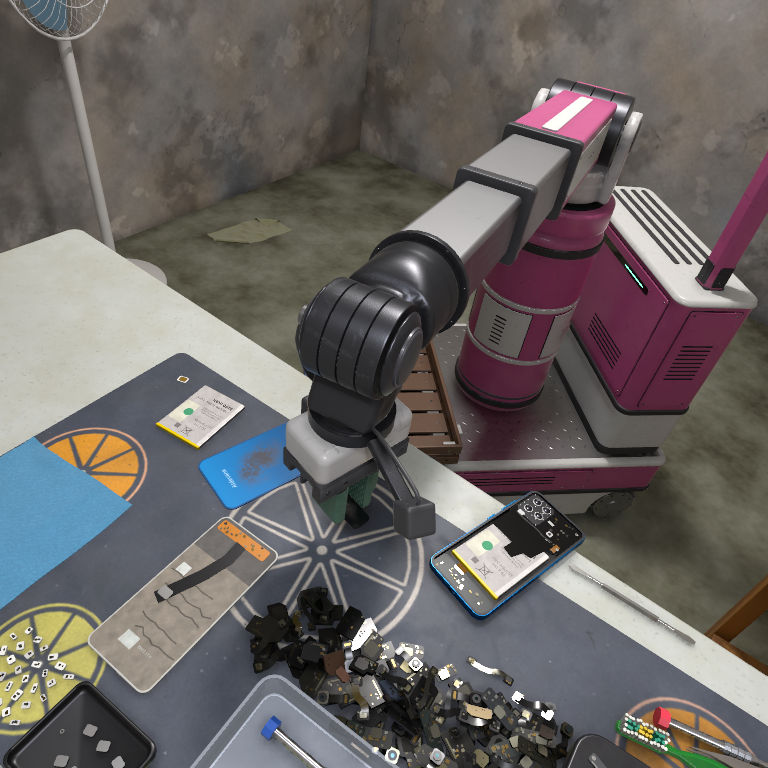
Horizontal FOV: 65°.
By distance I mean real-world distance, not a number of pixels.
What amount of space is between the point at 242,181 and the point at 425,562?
8.001 ft

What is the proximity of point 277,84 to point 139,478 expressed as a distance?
7.824 feet

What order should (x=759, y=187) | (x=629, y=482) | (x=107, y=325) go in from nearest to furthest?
1. (x=107, y=325)
2. (x=759, y=187)
3. (x=629, y=482)

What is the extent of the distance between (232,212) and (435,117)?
1086 millimetres

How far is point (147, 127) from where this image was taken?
7.119ft

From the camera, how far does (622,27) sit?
2.207m

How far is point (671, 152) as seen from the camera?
7.580 feet

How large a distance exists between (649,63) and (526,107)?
0.514 meters

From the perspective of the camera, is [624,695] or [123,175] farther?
[123,175]

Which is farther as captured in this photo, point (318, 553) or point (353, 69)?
point (353, 69)

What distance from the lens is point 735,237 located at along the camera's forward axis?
1.074 meters

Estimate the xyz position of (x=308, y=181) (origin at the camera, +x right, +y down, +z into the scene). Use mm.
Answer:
(-363, -973, 2869)

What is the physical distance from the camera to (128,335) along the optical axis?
78.3cm

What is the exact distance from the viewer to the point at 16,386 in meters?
0.696

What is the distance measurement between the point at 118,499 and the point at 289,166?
2.549 metres

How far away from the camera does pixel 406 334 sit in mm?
394

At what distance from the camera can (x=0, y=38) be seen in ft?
5.504

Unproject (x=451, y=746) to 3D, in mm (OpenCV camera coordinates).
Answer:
(53, 283, 466)

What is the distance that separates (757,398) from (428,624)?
77.17 inches

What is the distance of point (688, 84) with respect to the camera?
2.168m

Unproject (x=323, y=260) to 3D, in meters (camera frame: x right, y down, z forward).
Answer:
(-0.240, -0.490, 2.369)

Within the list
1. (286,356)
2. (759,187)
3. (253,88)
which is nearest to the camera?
(759,187)
